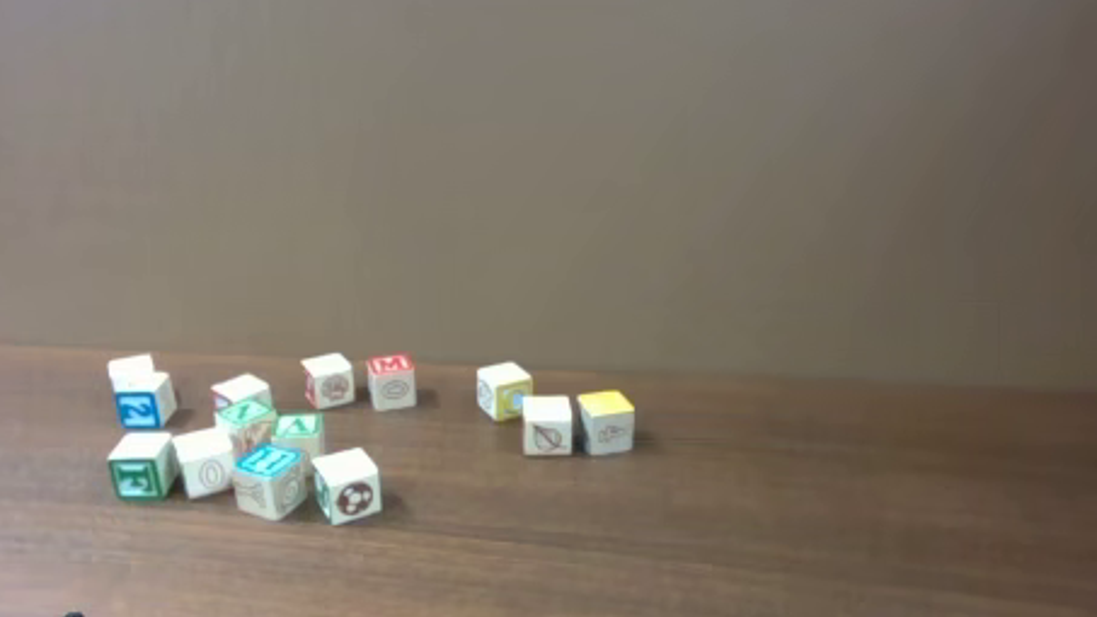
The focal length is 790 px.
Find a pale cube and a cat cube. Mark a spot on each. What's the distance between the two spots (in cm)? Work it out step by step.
Pale cube: pixel (202, 448), depth ≈ 46.8 cm
Cat cube: pixel (272, 468), depth ≈ 44.7 cm
Offset in the image plane ≈ 4.8 cm
Depth offset = 46.8 − 44.7 = 2.1 cm
Straight-line distance = √(offset in the image plane² + depth offset²) = √(4.8² + 2.1²) = 5.2 cm
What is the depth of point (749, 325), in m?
0.60
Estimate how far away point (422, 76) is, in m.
0.56
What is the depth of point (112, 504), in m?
0.47
